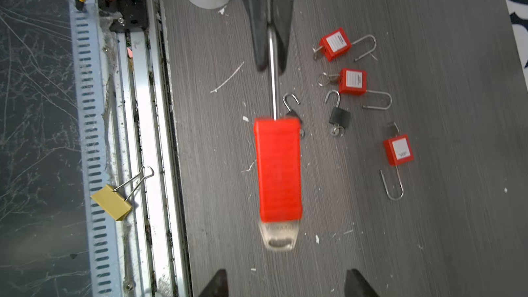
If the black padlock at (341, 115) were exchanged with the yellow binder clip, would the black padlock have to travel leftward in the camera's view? yes
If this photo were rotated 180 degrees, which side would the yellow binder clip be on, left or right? right
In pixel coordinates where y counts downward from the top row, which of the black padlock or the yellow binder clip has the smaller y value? the black padlock
